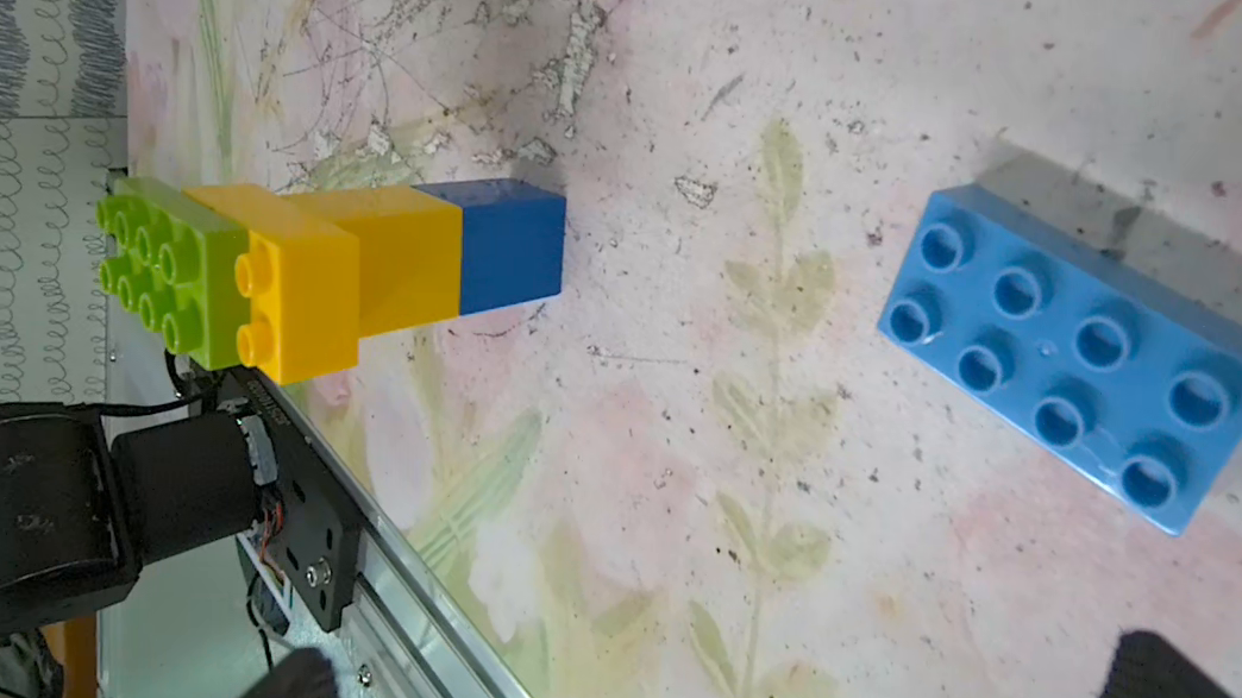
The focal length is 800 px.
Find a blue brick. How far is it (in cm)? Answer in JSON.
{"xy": [1140, 383], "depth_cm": 13.8}
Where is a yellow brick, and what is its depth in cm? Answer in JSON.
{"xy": [299, 264], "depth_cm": 18.6}
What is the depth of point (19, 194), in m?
0.578
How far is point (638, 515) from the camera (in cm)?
25.4
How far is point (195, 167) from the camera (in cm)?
49.2
